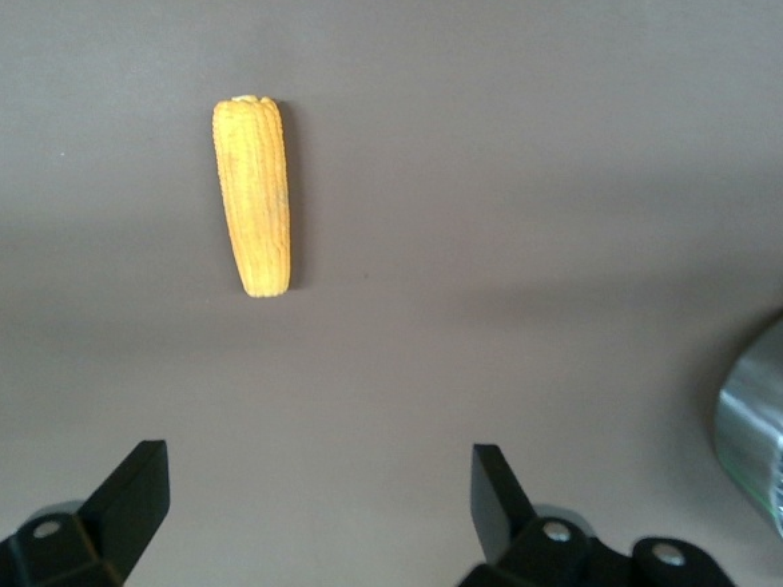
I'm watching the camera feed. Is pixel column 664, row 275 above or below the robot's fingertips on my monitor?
above
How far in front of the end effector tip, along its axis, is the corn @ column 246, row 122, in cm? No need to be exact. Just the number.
22
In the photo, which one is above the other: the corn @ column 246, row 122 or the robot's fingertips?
the corn @ column 246, row 122
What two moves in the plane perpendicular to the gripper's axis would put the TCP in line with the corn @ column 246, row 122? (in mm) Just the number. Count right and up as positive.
-67, 139
